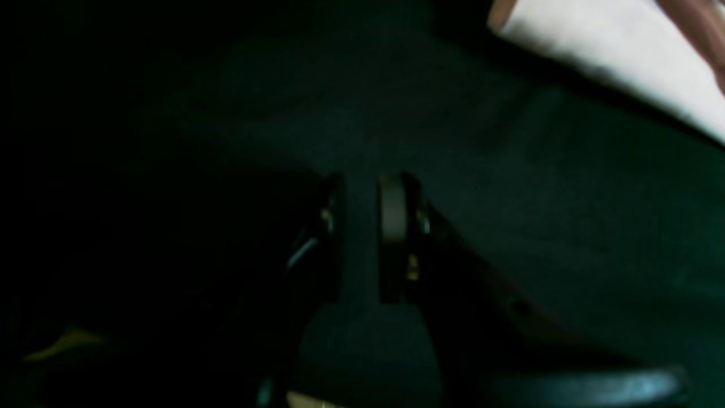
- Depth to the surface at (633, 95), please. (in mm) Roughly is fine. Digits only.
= 146
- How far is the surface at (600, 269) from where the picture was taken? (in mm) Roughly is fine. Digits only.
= 147
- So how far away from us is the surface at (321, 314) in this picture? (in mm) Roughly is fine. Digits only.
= 147
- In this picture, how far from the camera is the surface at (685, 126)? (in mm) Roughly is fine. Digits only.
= 149
